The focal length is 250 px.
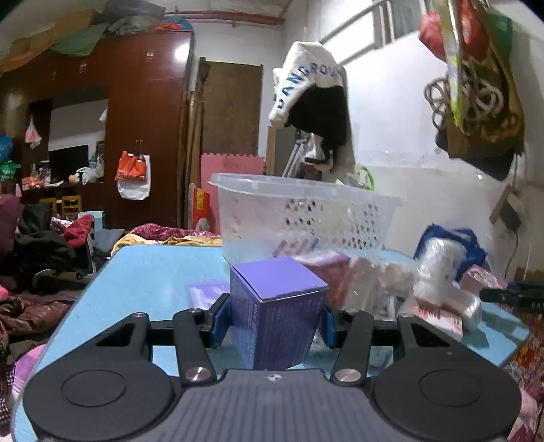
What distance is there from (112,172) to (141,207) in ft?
1.57

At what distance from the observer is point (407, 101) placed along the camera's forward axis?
0.88 meters

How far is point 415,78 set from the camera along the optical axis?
0.80m

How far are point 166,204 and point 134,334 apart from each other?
8.022ft

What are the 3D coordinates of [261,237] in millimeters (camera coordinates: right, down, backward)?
(-12, -4, -291)

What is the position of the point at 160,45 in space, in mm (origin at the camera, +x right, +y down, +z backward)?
(-1110, -1954, -1767)

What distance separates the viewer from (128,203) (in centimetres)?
217.3

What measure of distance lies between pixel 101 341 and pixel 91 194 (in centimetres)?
268.5

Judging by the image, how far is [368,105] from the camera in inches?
46.04

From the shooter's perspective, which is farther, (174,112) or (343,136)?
(174,112)

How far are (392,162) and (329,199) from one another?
0.95m

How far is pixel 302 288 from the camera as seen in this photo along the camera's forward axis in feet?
0.38

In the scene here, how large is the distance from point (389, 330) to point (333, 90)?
5.217 feet

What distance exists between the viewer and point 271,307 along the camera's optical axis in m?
0.11

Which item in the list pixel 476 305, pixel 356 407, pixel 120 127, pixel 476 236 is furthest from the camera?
pixel 120 127

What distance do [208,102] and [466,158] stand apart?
9.091 ft

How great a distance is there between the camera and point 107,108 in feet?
6.04

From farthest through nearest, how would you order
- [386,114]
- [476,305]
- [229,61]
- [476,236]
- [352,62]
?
[229,61] > [352,62] > [386,114] > [476,236] > [476,305]

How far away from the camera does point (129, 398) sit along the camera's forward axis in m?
0.04

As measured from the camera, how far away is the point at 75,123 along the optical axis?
2.09m

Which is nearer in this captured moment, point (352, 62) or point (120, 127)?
point (352, 62)

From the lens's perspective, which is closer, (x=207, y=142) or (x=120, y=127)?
(x=120, y=127)

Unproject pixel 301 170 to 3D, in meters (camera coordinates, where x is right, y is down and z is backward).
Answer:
(0.225, -0.557, -1.923)
